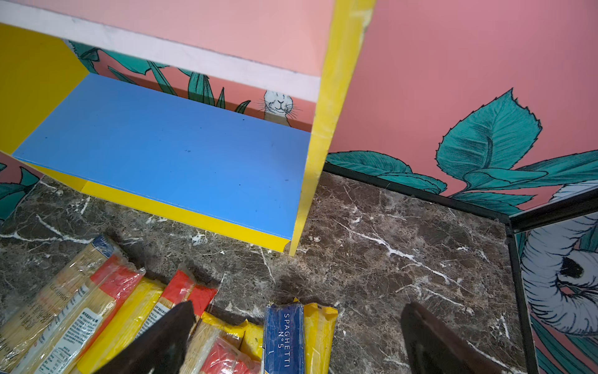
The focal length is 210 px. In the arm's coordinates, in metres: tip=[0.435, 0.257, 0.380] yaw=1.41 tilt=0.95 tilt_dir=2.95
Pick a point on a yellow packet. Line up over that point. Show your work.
Yellow packet: at (320, 316)
Where the gripper would land: (287, 312)
Error right in the picture ≈ 0.064 m
Error up in the picture ≈ -0.006 m
Picture right, in the arm's axes = (cos(yaw), sin(yaw)) = (cos(1.41), sin(1.41)) = (0.160, 0.987)
Picture up, in the arm's axes = (-sin(yaw), cos(yaw)) = (-0.987, 0.160)
Move = error right * picture right + error up * picture up = 0.064 * (0.160, 0.987) + (-0.006) * (-0.987, 0.160) = (0.016, 0.062) m
New position = tip + move = (0.435, 0.257) + (0.016, 0.062) = (0.451, 0.319) m
Distance to move = sqrt(0.016^2 + 0.062^2) = 0.064 m
Lined up to begin with (within 0.02 m)? 0.064 >= 0.02, so no
